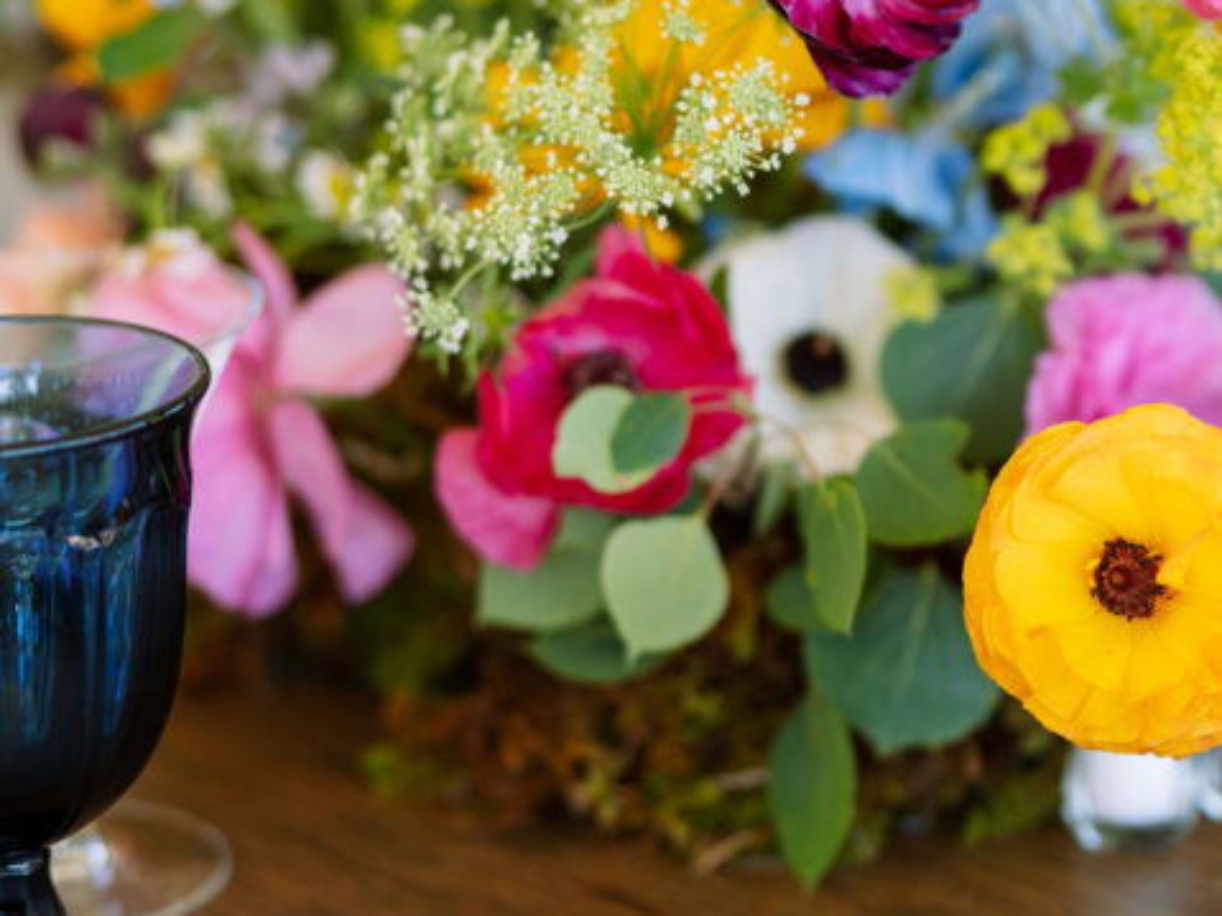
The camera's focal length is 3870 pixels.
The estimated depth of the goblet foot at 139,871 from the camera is 898 millimeters.
